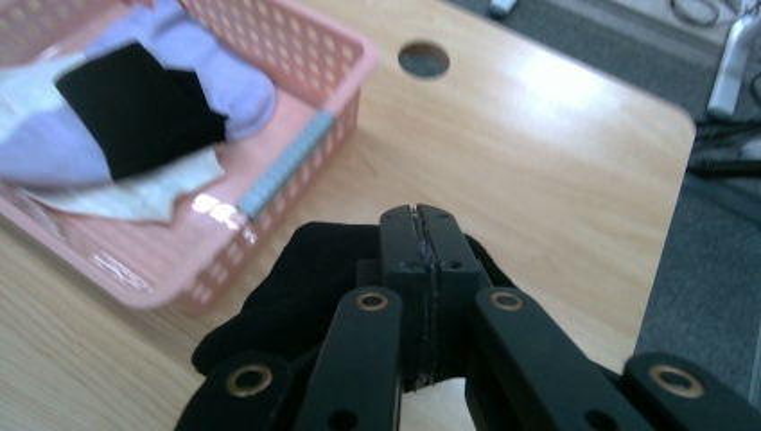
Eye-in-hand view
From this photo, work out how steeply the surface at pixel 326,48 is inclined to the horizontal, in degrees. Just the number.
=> 84
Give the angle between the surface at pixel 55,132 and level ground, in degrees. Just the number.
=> 12
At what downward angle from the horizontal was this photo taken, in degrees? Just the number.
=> 66
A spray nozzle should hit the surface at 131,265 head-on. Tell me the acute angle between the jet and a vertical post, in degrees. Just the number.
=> 0
